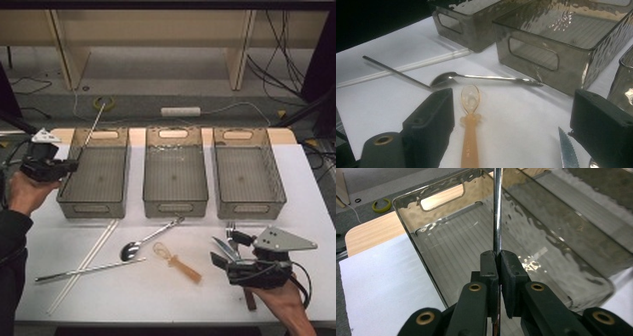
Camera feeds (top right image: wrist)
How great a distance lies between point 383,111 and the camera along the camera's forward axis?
28.4 centimetres

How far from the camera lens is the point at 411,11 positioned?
0.698 m

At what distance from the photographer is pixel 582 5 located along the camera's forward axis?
40.7 centimetres

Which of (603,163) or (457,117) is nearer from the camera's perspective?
(603,163)

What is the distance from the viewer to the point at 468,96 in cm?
27.8

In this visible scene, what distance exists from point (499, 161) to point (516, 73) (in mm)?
149

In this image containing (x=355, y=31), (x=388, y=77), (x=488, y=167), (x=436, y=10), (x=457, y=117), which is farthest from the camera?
(x=355, y=31)

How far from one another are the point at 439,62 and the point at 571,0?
0.327 metres

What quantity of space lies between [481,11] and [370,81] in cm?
23.9

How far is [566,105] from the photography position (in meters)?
0.234

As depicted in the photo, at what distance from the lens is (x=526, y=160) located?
190 millimetres

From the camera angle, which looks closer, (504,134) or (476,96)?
(504,134)

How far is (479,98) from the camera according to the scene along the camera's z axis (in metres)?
0.266

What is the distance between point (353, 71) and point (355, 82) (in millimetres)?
49

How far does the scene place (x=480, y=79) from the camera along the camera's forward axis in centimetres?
30.4

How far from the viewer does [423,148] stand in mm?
67

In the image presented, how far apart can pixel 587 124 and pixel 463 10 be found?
45.0cm

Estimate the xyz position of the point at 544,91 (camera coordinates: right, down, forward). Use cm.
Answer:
(8.5, 1.2, 25.9)

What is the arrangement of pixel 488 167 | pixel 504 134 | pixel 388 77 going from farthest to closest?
pixel 388 77
pixel 504 134
pixel 488 167

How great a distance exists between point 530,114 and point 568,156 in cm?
7.4

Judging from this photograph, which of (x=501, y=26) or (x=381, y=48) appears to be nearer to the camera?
(x=501, y=26)

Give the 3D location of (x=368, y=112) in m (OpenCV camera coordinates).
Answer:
(-0.175, 0.043, 0.288)

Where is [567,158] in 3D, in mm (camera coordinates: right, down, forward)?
(80, 71, 170)
